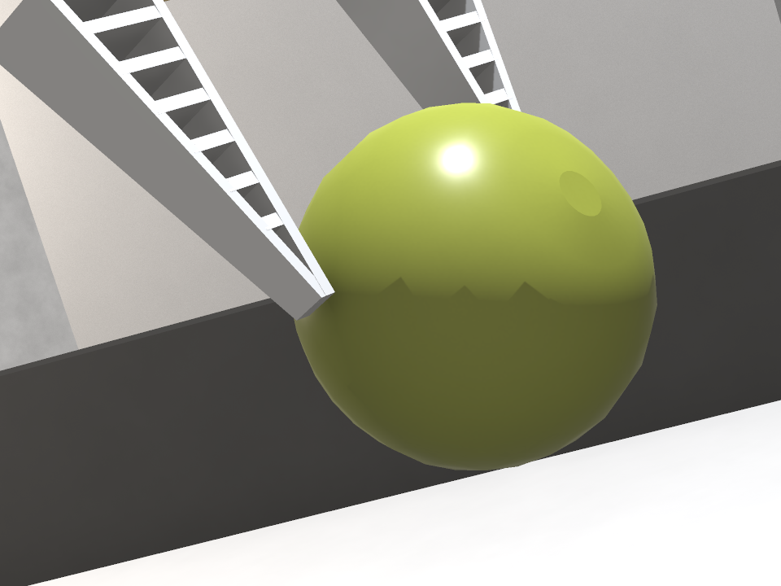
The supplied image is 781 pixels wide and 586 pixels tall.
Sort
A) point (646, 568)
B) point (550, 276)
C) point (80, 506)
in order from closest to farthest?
1. point (550, 276)
2. point (646, 568)
3. point (80, 506)

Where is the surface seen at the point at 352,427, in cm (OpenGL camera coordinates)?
(-2.4, -8.7, -167.1)

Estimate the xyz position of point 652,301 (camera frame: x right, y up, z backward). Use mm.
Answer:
(58, -2, -568)

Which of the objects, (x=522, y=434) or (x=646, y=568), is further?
(x=646, y=568)

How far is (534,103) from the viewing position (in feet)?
5.49

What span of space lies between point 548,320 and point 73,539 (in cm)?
122.2

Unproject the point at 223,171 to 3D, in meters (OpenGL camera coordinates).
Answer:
(-0.036, 0.026, -0.555)

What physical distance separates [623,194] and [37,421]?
1.18 metres

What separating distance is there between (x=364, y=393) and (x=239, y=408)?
113.3 cm

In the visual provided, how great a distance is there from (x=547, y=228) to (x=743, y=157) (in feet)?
3.71

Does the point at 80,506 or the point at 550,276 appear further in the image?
the point at 80,506

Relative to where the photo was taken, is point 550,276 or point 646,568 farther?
point 646,568

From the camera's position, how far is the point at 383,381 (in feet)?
1.80

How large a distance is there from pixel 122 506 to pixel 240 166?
3.886 ft

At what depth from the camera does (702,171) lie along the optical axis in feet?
5.46

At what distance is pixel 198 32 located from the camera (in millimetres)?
1705

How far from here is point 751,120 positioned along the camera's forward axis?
1650 millimetres

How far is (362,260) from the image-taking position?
1.789ft

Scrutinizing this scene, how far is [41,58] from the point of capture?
1.779 ft

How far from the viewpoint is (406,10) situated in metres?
0.62

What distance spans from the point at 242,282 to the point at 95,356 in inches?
4.56

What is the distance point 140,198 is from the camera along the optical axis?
1740 millimetres

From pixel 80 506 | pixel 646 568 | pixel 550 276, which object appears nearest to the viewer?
pixel 550 276
